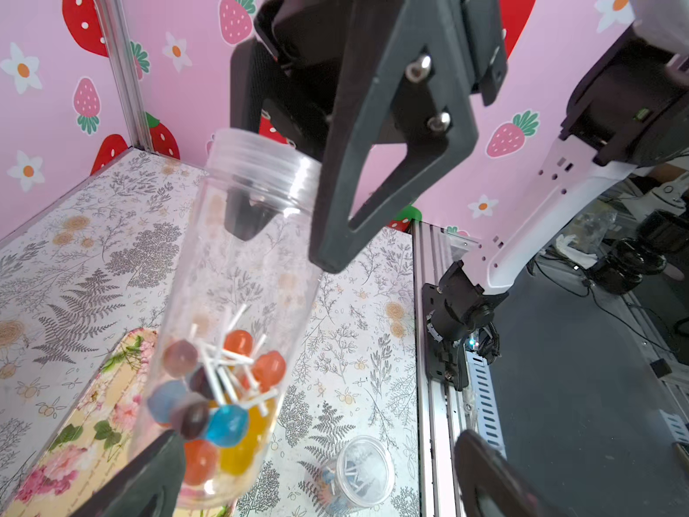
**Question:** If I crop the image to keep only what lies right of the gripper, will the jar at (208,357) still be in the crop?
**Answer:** no

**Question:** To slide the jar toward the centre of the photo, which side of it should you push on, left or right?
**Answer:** left

